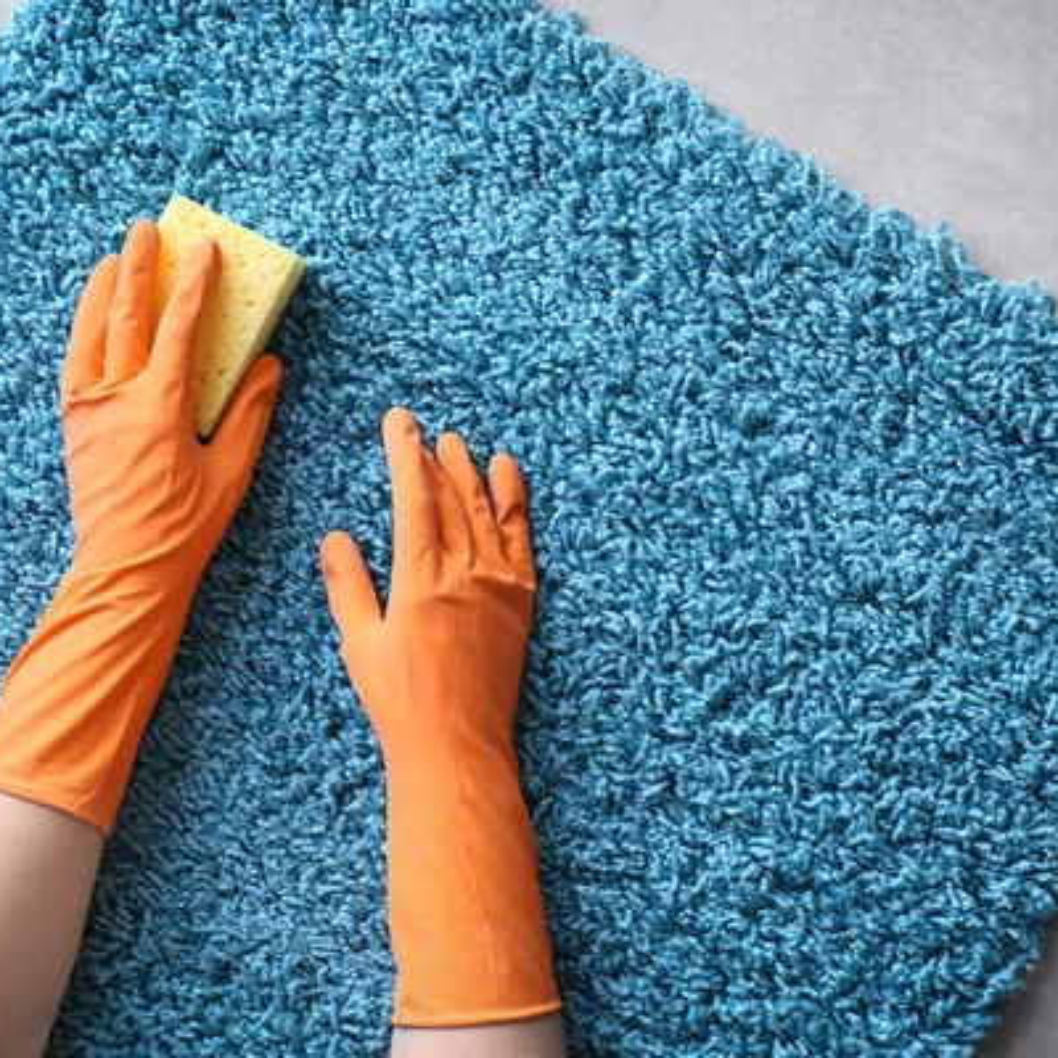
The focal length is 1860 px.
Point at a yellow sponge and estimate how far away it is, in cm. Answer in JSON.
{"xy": [228, 300], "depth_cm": 88.4}
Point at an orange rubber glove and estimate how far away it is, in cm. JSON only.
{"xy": [450, 731], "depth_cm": 85.4}
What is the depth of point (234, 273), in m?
0.883
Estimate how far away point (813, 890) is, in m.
0.872
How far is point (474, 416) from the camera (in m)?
0.894
